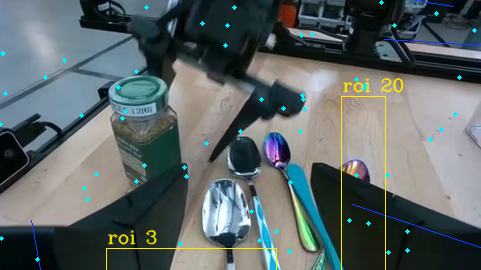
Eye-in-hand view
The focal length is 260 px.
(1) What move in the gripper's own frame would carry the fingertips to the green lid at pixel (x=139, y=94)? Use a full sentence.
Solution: Your fingertips get to the green lid at pixel (x=139, y=94) if you move the hand 74 millimeters to the left, 10 millimeters up and 95 millimeters forward.
